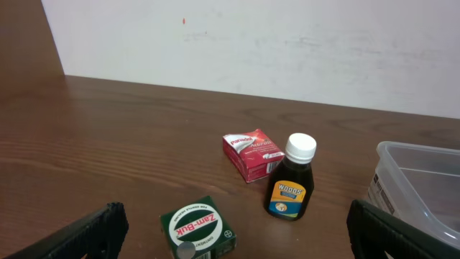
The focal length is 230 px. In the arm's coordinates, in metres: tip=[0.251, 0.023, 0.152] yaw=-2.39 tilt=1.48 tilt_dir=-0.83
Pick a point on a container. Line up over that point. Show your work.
Container: pixel (424, 208)
Where the gripper would land: below the image
Error right in the image ≈ 0.165 m
Error up in the image ≈ 0.065 m
Image right, in the arm's axes = (cos(yaw), sin(yaw)) = (cos(-2.39), sin(-2.39)) = (-0.731, -0.683)
Image up, in the arm's axes = (-sin(yaw), cos(yaw)) = (0.683, -0.731)
Move = error right × image right + error up × image up = 0.165 × (-0.731, -0.683) + 0.065 × (0.683, -0.731) = (-0.076, -0.160) m
Goal = tip + move = (0.251, 0.023) + (-0.076, -0.160) = (0.175, -0.137) m
Length of the move = √((-0.076)² + (-0.160)²) = 0.177 m
Lined up already (within 0.02 m)? 0.177 ≥ 0.02, so no
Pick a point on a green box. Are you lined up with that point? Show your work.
Green box: pixel (194, 225)
Where the gripper would land: below the image
Error right in the image ≈ -0.027 m
Error up in the image ≈ 0.094 m
Image right, in the arm's axes = (cos(yaw), sin(yaw)) = (cos(-2.39), sin(-2.39)) = (-0.731, -0.683)
Image up, in the arm's axes = (-sin(yaw), cos(yaw)) = (0.683, -0.731)
Move = error right × image right + error up × image up = -0.027 × (-0.731, -0.683) + 0.094 × (0.683, -0.731) = (0.084, -0.050) m
Goal = tip + move = (0.251, 0.023) + (0.084, -0.050) = (0.335, -0.027) m
Length of the move = √(0.084² + (-0.050)²) = 0.098 m
Lined up (within 0.02 m)? 0.098 ≥ 0.02, so no
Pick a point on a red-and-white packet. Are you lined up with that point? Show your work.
Red-and-white packet: pixel (253, 152)
Where the gripper would land: below the image
Error right in the image ≈ 0.044 m
Error up in the image ≈ 0.217 m
Image right, in the arm's axes = (cos(yaw), sin(yaw)) = (cos(-2.39), sin(-2.39)) = (-0.731, -0.683)
Image up, in the arm's axes = (-sin(yaw), cos(yaw)) = (0.683, -0.731)
Move = error right × image right + error up × image up = 0.044 × (-0.731, -0.683) + 0.217 × (0.683, -0.731) = (0.116, -0.189) m
Goal = tip + move = (0.251, 0.023) + (0.116, -0.189) = (0.367, -0.166) m
Length of the move = √(0.116² + (-0.189)²) = 0.222 m
Lined up (within 0.02 m)? 0.222 ≥ 0.02, so no
